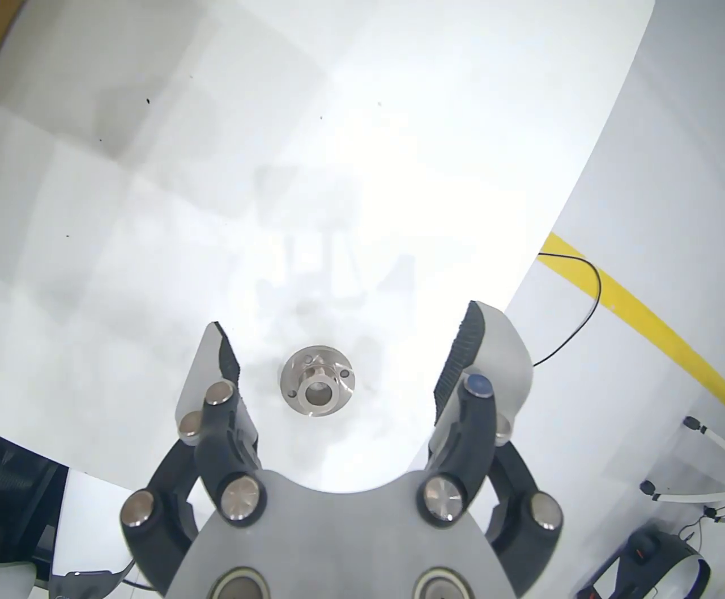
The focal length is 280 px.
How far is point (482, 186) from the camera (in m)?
0.194
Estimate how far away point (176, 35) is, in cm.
15.2
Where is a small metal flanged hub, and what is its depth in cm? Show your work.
Location: (318, 377)
Edge pixels: (280, 380), (354, 380)
Apparent size = 354 - 280 = 74 px
Actual size ~ 5.4 cm
Depth = focal length * actual size / apparent size = 280 * 5.4 / 74 = 20.4 cm
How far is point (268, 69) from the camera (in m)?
0.162
